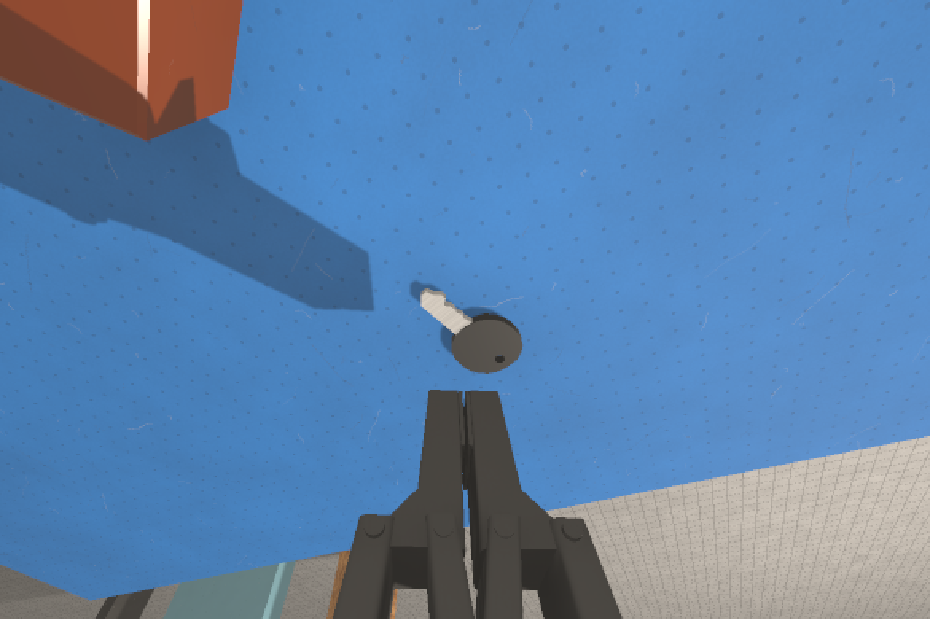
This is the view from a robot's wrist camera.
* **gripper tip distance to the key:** 33 millimeters
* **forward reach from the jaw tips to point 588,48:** 35 millimeters
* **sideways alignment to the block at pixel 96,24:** left: 64 millimeters
